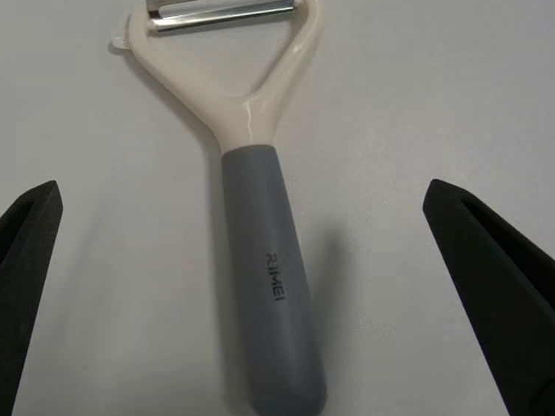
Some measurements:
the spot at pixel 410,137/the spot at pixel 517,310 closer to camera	the spot at pixel 517,310
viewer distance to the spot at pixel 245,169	154 millimeters
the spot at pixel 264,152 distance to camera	157 millimeters
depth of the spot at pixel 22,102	161 millimeters
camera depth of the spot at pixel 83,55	167 millimeters
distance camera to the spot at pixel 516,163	186 millimeters
